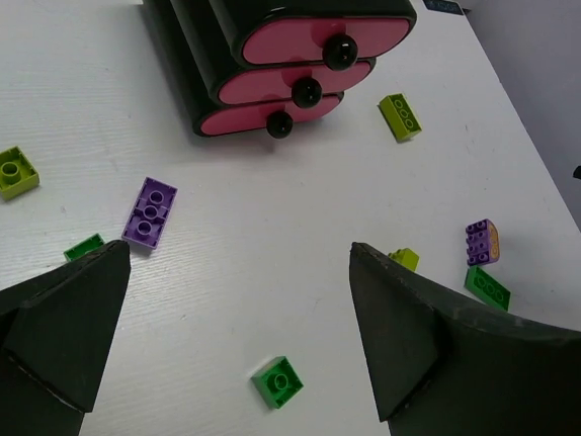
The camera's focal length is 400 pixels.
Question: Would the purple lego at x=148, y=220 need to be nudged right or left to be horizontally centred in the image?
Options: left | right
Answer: right

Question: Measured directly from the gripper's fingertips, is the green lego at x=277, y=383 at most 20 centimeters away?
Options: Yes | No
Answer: No

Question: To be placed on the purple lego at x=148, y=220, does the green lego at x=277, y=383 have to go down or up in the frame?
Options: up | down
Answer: up

